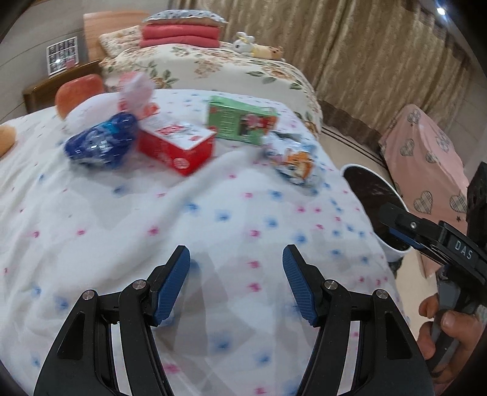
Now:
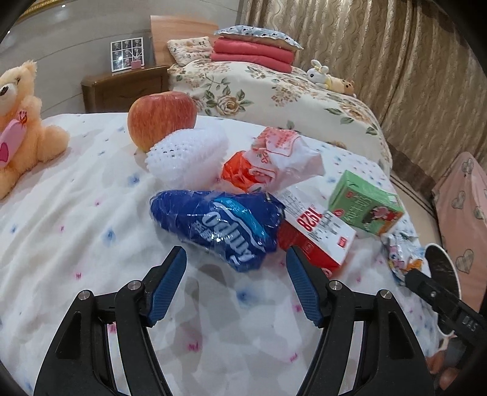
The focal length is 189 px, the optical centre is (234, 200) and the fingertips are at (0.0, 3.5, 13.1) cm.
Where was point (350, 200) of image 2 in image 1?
[217, 116]
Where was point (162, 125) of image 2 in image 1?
[78, 98]
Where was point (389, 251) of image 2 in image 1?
[267, 150]
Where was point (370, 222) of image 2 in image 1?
[248, 134]
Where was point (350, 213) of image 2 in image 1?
[224, 129]
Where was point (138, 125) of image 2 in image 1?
[61, 105]
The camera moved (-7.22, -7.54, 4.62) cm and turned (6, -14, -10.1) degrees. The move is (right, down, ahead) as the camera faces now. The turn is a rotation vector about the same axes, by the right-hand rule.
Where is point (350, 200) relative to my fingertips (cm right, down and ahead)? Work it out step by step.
Same point in image 1: (217, 116)
Lens distortion: too large to triangulate
Depth by eye ≈ 16.7 cm
Right of the camera ≈ 11.9 cm
Down from the camera ≈ 0.1 cm
Offset = (right, down, depth) − fingertips = (11.9, 0.1, 16.7) − (0.0, 3.5, 13.1) = (11.9, -3.4, 3.6) cm
Between the fingers? no
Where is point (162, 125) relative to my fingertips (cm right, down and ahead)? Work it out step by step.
Same point in image 1: (78, 98)
Lens distortion: too large to triangulate
Depth by eye ≈ 18.6 cm
Right of the camera ≈ -8.0 cm
Down from the camera ≈ -8.2 cm
Offset = (right, down, depth) − fingertips = (-8.0, -8.2, 18.6) − (0.0, 3.5, 13.1) = (-8.0, -11.7, 5.5) cm
Between the fingers? no
